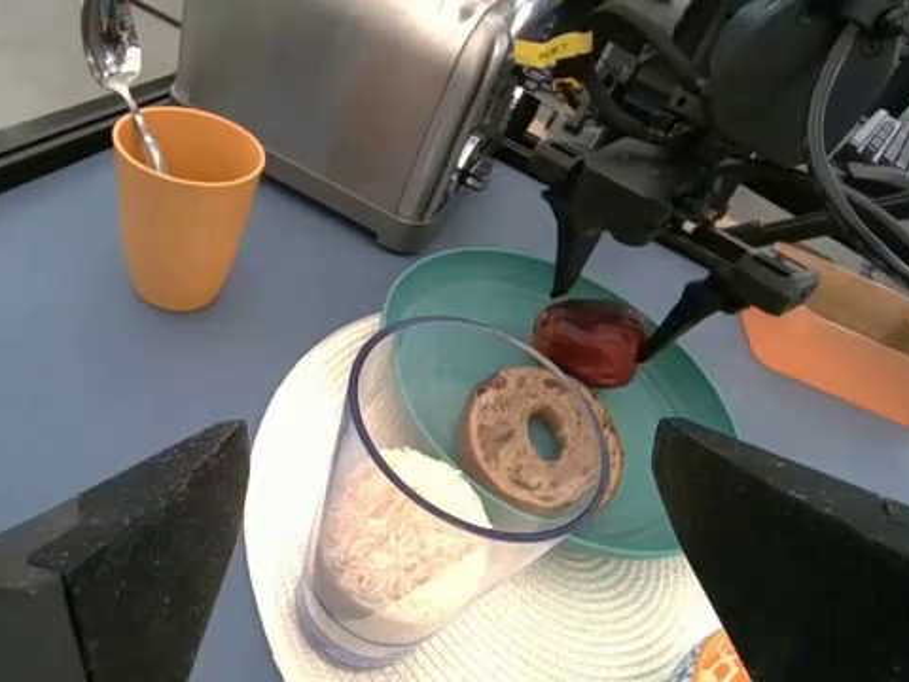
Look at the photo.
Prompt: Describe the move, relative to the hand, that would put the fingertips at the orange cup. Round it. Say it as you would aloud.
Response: Twelve centimetres left / two centimetres up / twenty-three centimetres forward

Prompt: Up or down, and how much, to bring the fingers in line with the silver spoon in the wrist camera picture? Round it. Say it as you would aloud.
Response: Eight centimetres up

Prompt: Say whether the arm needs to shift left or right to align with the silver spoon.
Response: Left

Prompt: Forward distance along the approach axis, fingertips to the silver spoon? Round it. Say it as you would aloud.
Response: Twenty-five centimetres

